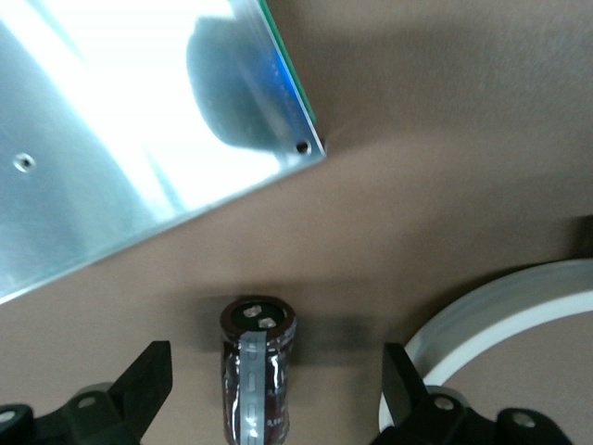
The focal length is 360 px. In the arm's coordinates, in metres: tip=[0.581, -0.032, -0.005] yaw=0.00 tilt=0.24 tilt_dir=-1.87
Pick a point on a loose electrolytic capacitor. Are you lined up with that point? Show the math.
Loose electrolytic capacitor: pixel (260, 372)
Where the gripper would land: (276, 362)
Error right in the image ≈ -0.002 m
Error up in the image ≈ 0.016 m (measured parallel to the ground, though from here the point appears below the landing spot)
Image right, in the arm's axes = (cos(yaw), sin(yaw)) = (cos(0.00), sin(0.00)) = (1.000, 0.000)
Image up, in the arm's axes = (-sin(yaw), cos(yaw)) = (0.000, 1.000)
Move = error right · image right + error up · image up = -0.002 · (1.000, 0.000) + 0.016 · (0.000, 1.000) = (-0.002, 0.016) m
Target = tip + move = (0.581, -0.032) + (-0.002, 0.016) = (0.579, -0.016) m
Length of the move = √((-0.002)² + 0.016²) = 0.016 m
Lined up (within 0.02 m)? 0.016 < 0.02, so yes
